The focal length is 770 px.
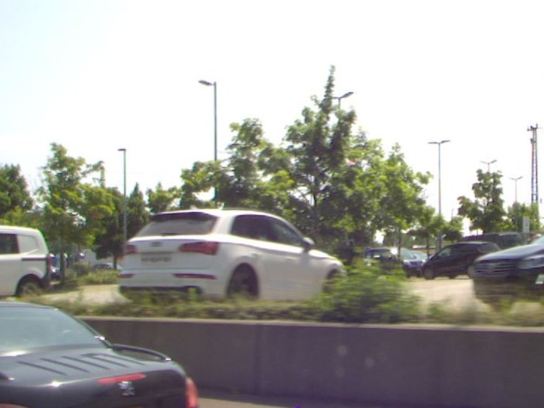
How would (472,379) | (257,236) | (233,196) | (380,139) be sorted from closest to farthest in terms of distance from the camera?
(472,379) < (257,236) < (233,196) < (380,139)

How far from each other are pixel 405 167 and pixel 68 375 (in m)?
33.8

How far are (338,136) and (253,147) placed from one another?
3884 millimetres

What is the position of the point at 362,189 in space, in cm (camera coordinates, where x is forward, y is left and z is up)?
(3180, -374, 58)

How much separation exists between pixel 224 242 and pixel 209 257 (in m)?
0.33

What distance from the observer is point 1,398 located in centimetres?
356

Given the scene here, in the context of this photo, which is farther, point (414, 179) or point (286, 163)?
point (414, 179)

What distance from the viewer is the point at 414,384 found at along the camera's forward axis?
24.8 ft

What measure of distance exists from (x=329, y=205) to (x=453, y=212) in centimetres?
2011

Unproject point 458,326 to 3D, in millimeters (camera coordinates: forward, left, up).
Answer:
(7565, -1875, -1183)

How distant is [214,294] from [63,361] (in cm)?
653

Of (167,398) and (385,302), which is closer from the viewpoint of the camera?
(167,398)

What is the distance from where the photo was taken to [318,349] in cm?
826

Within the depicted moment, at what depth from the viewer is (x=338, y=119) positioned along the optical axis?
27865 mm

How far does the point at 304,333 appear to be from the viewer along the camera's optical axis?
27.5 ft

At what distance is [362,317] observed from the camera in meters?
8.25

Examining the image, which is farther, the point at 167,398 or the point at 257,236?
the point at 257,236

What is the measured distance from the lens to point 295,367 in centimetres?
838

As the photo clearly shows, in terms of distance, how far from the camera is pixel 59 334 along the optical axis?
4.60 meters

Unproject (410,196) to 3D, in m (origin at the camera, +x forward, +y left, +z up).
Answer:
(33.94, -6.15, 0.30)

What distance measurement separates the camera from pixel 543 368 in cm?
688

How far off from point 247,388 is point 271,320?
801 millimetres

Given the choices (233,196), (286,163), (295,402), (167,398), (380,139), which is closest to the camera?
(167,398)
